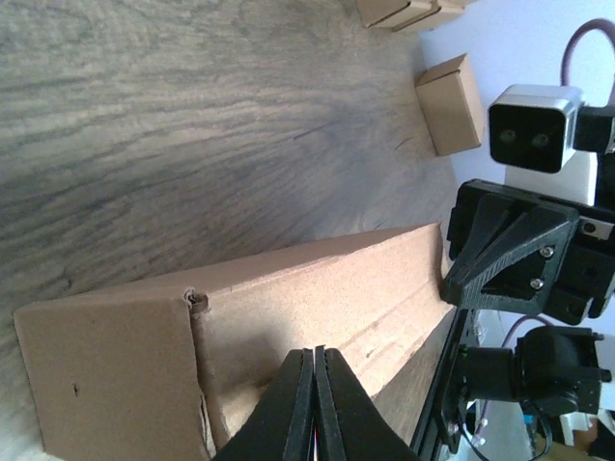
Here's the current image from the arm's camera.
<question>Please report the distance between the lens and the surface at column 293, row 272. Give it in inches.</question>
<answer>4.7 inches.</answer>
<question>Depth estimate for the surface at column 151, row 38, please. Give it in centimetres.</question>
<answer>18.8 centimetres.</answer>
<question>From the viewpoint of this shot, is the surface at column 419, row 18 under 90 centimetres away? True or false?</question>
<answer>True.</answer>
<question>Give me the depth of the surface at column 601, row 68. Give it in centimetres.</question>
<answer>54.2 centimetres.</answer>
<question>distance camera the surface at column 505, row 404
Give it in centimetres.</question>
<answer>69.6 centimetres.</answer>
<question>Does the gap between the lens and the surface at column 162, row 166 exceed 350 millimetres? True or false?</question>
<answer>False.</answer>
